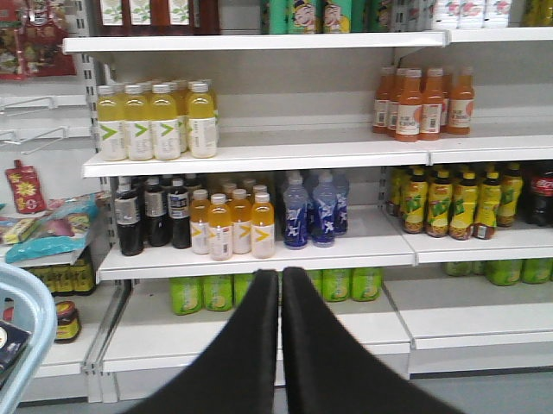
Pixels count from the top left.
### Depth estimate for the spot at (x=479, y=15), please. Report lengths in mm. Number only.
1112

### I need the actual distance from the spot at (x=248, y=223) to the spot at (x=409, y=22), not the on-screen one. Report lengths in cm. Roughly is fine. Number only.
76

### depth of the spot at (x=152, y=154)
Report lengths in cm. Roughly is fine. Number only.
112

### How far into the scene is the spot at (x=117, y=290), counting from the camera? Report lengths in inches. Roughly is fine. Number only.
60

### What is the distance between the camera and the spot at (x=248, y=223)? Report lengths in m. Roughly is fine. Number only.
1.21

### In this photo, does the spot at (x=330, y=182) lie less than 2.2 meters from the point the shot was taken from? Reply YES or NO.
YES

